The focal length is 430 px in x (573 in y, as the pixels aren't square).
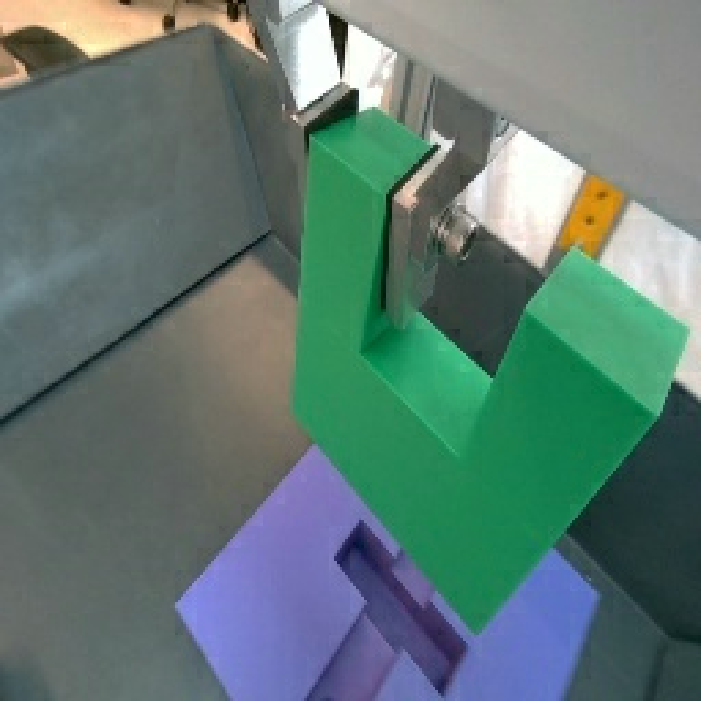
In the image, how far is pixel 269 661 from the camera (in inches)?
11.42

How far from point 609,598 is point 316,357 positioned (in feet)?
1.245

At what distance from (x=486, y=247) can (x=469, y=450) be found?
0.975 ft

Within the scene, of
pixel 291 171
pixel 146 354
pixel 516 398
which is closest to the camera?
pixel 516 398

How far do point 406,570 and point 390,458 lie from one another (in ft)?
0.723

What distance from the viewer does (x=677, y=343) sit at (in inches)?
3.85

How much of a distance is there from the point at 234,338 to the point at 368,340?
364 millimetres

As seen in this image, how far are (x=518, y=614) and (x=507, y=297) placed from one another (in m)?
0.203

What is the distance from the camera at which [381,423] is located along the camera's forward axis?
154mm

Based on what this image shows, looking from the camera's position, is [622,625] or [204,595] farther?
[622,625]

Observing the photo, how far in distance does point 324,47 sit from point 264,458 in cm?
33.6

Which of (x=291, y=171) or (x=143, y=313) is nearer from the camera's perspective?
(x=143, y=313)

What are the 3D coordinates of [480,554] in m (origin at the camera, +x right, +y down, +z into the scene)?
(0.046, 0.052, 0.143)

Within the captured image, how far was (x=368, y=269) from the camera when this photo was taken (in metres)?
0.130

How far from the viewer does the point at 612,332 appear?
3.82 inches

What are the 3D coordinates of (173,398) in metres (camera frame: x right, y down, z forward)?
(-0.175, 0.038, 0.442)

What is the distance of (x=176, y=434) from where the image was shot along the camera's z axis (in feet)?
1.387

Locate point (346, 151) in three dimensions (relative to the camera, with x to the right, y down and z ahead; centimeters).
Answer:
(0.1, -4.4, 12.6)

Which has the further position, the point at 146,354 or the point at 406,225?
the point at 146,354

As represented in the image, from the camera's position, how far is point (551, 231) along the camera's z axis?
0.409 metres

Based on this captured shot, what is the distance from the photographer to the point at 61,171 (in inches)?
17.28

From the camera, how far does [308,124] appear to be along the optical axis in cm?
12.9

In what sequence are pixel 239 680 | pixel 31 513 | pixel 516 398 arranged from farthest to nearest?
pixel 31 513 > pixel 239 680 > pixel 516 398
